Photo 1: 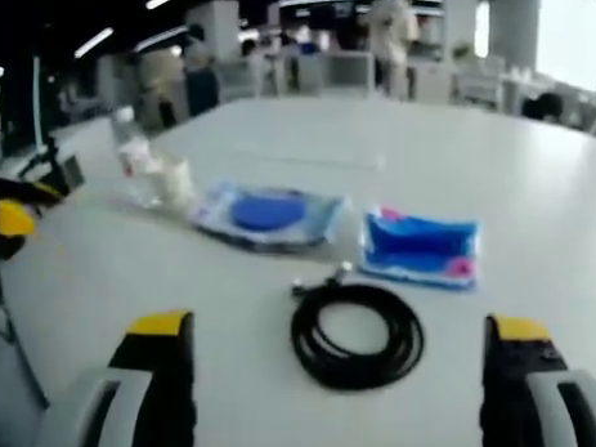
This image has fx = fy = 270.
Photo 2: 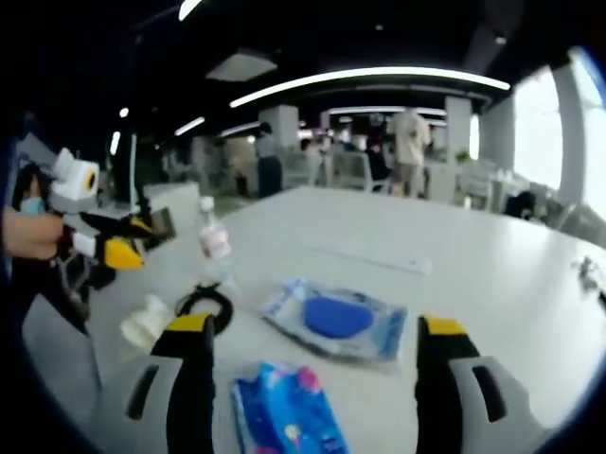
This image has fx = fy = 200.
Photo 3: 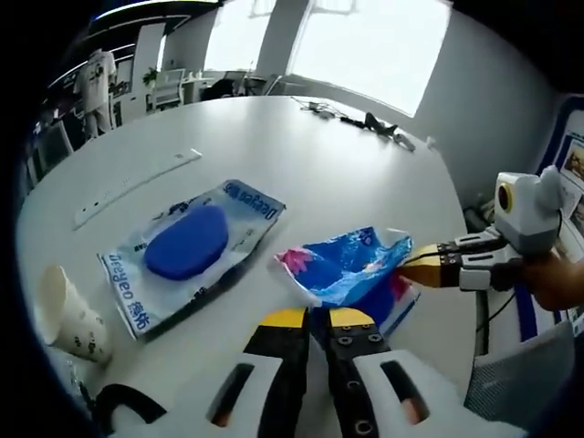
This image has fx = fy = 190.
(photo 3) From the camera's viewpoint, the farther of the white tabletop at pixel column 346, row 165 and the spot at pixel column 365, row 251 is the white tabletop at pixel column 346, row 165.
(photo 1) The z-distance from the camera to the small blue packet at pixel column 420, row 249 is 28.2 cm.
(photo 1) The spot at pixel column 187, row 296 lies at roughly 28.1 cm from the camera.
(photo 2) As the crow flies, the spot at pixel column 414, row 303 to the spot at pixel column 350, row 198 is 67.4 cm.
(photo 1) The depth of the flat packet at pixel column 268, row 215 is 36.2 cm.
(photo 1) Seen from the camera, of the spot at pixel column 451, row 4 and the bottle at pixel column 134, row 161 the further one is the spot at pixel column 451, row 4.
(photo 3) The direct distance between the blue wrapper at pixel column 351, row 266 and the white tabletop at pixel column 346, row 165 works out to 32.6 cm.
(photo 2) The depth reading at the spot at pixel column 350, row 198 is 91.7 cm.
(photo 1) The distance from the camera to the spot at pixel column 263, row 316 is 25.5 cm.
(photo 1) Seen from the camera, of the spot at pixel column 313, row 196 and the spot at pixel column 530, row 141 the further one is the spot at pixel column 530, row 141.
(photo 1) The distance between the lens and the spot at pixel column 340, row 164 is 49.9 cm.
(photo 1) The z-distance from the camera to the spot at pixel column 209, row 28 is 413.4 cm.
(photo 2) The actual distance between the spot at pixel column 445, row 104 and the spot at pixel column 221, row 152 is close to 612.5 cm.
